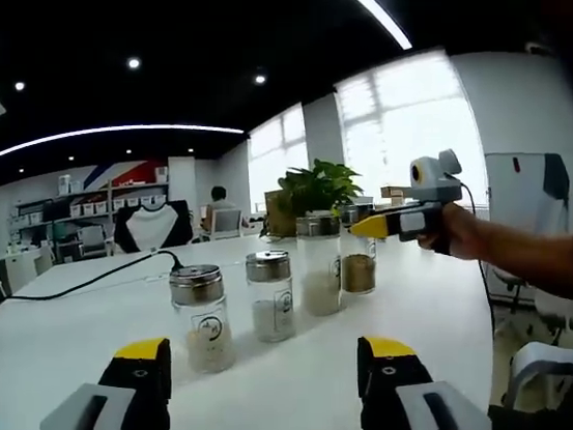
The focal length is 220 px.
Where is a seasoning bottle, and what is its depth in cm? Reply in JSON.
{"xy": [266, 267], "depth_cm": 20.2}
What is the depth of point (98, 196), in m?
3.77
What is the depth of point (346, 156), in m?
2.47
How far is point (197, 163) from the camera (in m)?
5.17
